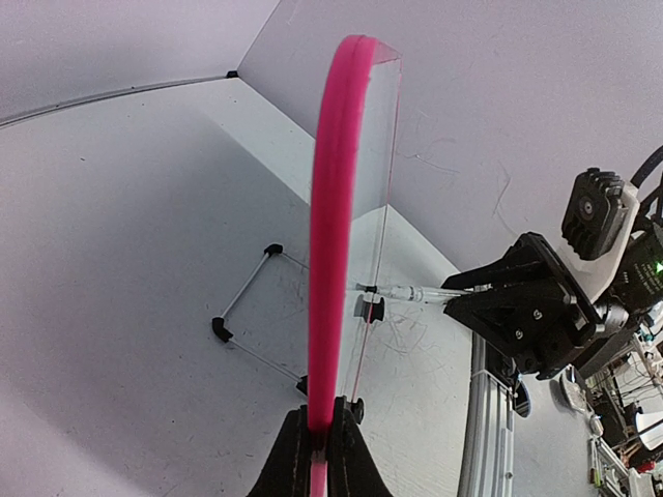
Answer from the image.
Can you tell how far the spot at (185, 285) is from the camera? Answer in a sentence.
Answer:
Measured from the camera, the spot at (185, 285) is 33.2 centimetres away.
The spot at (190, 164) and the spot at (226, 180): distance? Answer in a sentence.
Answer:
The estimated distance from the spot at (226, 180) to the spot at (190, 164) is 5.6 centimetres.
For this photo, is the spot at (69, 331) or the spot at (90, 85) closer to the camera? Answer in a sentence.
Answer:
Of the spot at (69, 331) and the spot at (90, 85), the shallower in depth is the spot at (69, 331).
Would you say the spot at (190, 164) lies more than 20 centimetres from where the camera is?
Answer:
yes
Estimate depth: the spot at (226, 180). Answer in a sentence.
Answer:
The spot at (226, 180) has a depth from the camera of 47.3 centimetres.
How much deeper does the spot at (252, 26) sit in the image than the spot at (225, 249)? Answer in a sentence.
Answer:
The depth gap between the spot at (225, 249) and the farther spot at (252, 26) is 25.9 centimetres.
